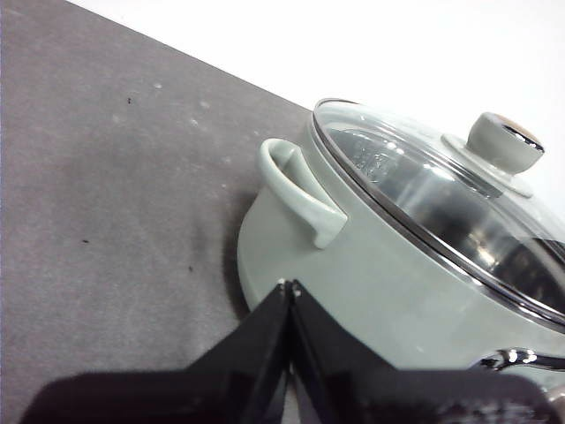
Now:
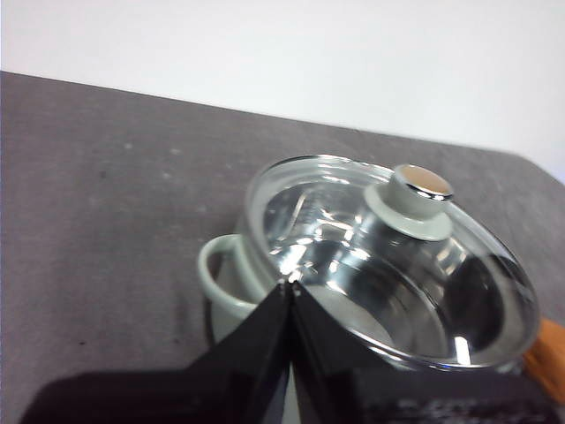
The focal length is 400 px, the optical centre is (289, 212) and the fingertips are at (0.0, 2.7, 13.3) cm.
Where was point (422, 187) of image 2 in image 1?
[517, 129]
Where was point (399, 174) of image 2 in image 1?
[491, 115]
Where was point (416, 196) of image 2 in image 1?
[509, 137]
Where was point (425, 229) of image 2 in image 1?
[509, 179]
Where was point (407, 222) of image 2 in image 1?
[490, 168]
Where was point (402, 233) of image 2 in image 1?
[482, 180]
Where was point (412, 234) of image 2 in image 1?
[496, 180]
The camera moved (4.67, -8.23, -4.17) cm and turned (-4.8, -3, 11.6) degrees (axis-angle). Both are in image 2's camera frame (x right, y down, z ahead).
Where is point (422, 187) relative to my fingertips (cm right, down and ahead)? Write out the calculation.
Same point in image 1: (517, 129)
Lens distortion: small
With the camera's turn undone = (517, 129) rotated by (4.8, 3, -11.6) degrees = (526, 41)
Parallax in y = 41 − 187 = -146 px
Pixels from centre = 41 − 212 = -171 px
Depth = (focal length × move down − pixels from centre × move ahead) / parallax = (400 × (-8.23) − (-171) × (-4.17)) / (-146) = (-3292 − 713.07) / (-146) = -4005.07 / (-146) = 27.4 cm
Right of the camera = (x − centre x) × depth / focal length = (422 − 289) × 27.4 / 400 = 9.1 cm
Down from the camera = (y − centre y) × depth / focal length = (187 − 212) × 27.4 / 400 = -1.7 cm
Offset = (right, down, depth) − fingertips = (9.1, -1.7, 27.4) − (0.0, 2.7, 13.3) = (9.1, -4.4, 14.1) cm
Would the fingertips close on that exact spot? no
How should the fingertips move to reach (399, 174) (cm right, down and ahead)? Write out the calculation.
Same point in image 1: (491, 115)
Lens distortion: small
With the camera's turn undone = (491, 115) rotated by (4.8, 3, -11.6) degrees = (496, 32)
Parallax in y = 32 − 174 = -142 px
Pixels from centre = 32 − 212 = -180 px
Depth = (focal length × move down − pixels from centre × move ahead) / parallax = (400 × (-8.23) − (-180) × (-4.17)) / (-142) = (-3292 − 750.6) / (-142) = -4042.6 / (-142) = 28.5 cm
Right of the camera = (x − centre x) × depth / focal length = (399 − 289) × 28.5 / 400 = 7.8 cm
Down from the camera = (y − centre y) × depth / focal length = (174 − 212) × 28.5 / 400 = -2.7 cm
Offset = (right, down, depth) − fingertips = (7.8, -2.7, 28.5) − (0.0, 2.7, 13.3) = (7.8, -5.4, 15.2) cm
Would the fingertips close on that exact spot? no
